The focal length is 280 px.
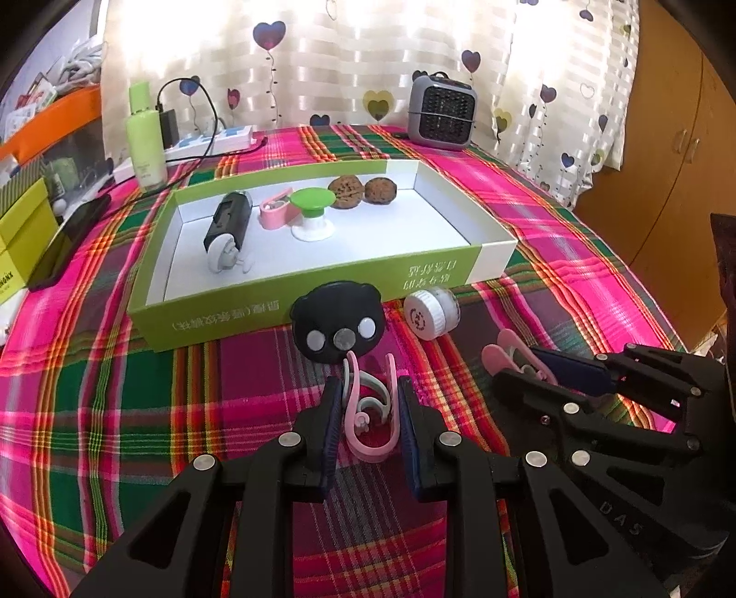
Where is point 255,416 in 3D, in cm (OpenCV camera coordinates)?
(-5.2, 4.8, 11.8)

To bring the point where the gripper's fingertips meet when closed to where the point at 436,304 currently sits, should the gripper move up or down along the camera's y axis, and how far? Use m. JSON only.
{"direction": "up", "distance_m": 0.039}

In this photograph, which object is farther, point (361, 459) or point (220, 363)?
point (220, 363)

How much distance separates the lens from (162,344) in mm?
124

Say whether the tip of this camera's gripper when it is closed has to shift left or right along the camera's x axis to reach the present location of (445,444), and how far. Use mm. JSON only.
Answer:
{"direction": "right", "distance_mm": 23}

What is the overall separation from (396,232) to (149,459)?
22.7 cm

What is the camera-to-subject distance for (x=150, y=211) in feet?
0.75

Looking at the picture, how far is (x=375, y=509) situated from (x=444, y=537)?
0.108ft

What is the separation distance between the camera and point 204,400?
0.12m

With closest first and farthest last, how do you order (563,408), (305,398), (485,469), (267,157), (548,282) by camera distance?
(485,469) → (563,408) → (305,398) → (548,282) → (267,157)

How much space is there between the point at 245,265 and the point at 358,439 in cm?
13.6

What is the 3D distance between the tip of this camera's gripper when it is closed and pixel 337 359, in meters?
0.02

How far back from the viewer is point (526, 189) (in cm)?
35.7

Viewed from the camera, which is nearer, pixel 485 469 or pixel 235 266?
pixel 485 469

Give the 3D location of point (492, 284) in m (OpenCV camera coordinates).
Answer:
(0.091, -0.020, 0.191)

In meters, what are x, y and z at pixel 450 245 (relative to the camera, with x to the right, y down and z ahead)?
(0.067, -0.054, 0.217)

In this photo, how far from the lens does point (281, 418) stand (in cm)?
11.9

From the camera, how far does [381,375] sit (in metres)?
0.14

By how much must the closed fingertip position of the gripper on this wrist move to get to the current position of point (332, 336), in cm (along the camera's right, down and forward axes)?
(-1.6, -2.3, 0.3)

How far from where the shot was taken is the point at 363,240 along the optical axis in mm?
210

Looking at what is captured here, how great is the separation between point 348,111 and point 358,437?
618 millimetres

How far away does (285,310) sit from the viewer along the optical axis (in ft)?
0.47

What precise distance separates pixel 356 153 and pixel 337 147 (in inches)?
1.79

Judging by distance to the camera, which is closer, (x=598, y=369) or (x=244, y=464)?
(x=244, y=464)

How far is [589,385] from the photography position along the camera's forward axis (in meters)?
0.11

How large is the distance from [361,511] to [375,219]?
210 millimetres

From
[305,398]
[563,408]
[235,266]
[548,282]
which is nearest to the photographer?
[563,408]
